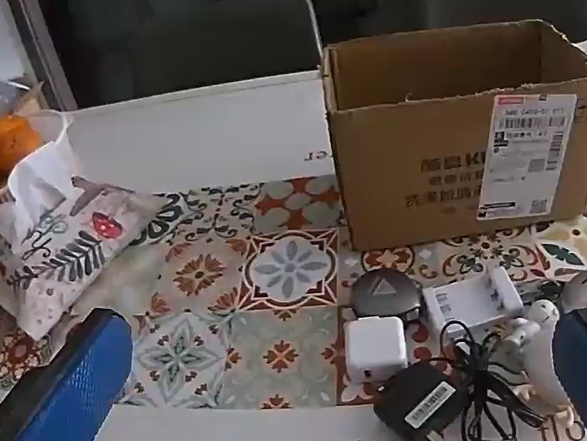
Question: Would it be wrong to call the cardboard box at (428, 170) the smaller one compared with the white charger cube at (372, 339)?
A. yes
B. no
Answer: A

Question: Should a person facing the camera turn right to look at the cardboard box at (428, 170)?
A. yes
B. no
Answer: B

